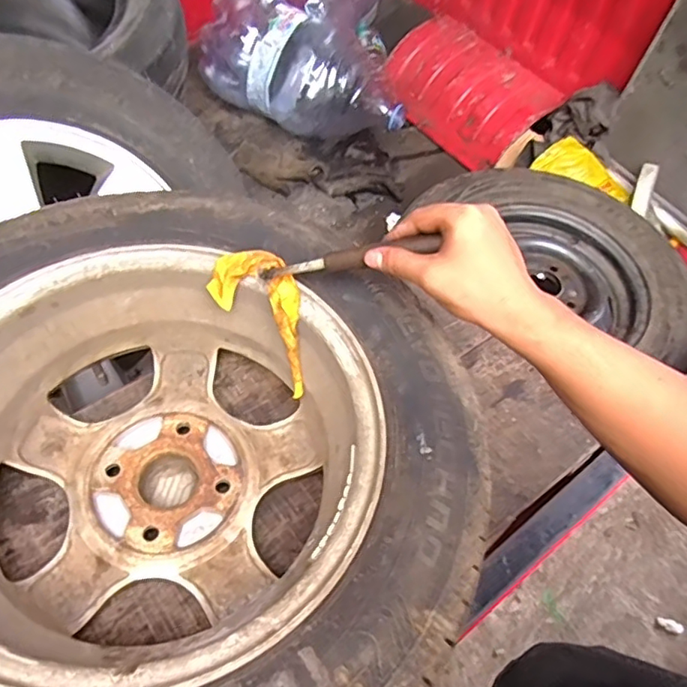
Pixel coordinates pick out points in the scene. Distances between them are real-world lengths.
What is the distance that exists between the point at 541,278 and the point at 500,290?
675 millimetres

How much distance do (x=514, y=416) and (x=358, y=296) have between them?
9.84 inches

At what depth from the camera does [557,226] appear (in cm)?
107.4

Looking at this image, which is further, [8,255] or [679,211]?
[679,211]

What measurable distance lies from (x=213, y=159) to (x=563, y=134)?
827 millimetres

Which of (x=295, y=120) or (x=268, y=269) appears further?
(x=295, y=120)

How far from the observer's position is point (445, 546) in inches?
15.23

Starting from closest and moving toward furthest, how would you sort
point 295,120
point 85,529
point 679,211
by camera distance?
point 85,529 < point 679,211 < point 295,120

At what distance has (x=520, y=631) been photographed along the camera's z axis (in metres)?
1.29

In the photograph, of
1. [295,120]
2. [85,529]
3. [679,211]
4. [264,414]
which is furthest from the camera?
[295,120]

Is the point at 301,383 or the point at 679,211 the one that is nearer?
the point at 301,383

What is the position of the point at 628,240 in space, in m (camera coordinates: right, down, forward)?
(0.515, -0.186, 1.034)

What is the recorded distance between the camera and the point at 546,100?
51.16 inches

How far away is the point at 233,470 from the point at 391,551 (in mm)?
200

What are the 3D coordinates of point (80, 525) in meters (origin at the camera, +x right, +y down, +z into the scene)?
(-0.224, 0.155, 0.490)

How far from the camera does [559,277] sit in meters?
1.04

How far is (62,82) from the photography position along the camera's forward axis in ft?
2.10

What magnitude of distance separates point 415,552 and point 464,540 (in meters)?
0.04

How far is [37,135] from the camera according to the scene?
65.3cm

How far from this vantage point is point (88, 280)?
1.674 feet

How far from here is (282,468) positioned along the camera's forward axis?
0.55 metres

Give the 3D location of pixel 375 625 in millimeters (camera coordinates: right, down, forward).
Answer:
(20, 173, 353)

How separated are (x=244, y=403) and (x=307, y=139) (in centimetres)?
90.9
